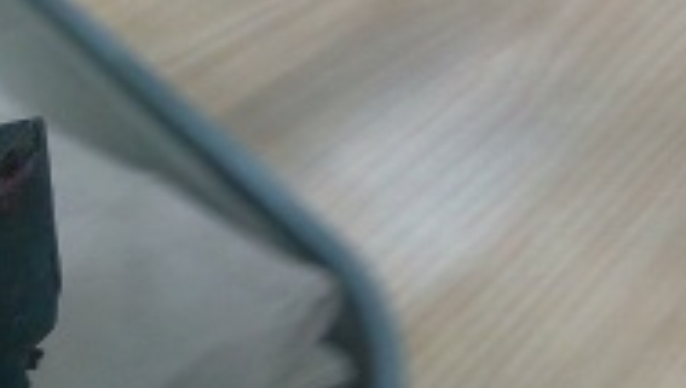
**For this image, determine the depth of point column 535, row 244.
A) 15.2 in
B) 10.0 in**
B

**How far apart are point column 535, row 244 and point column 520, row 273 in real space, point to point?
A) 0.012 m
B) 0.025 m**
A

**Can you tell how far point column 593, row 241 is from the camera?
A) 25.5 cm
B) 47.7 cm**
A

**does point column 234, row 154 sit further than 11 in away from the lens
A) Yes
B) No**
B

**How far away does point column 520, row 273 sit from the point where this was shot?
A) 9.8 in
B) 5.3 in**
A

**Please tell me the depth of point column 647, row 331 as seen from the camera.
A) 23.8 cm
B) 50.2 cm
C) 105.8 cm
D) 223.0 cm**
A

